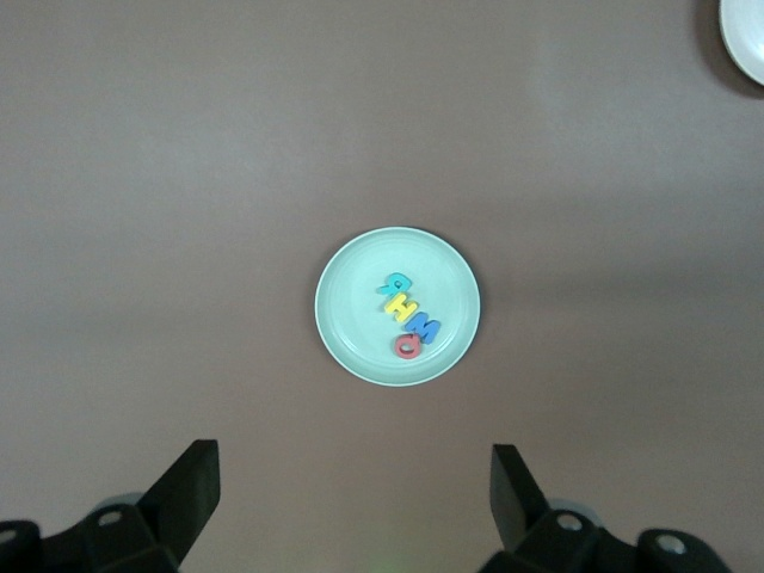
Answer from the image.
Input: I want to know how far the mint plate is from the camera. Answer in centimetres. Answer in a sentence.
Output: The depth of the mint plate is 58.5 centimetres.
Input: Is the mint plate's width under 10 centimetres?
Output: no
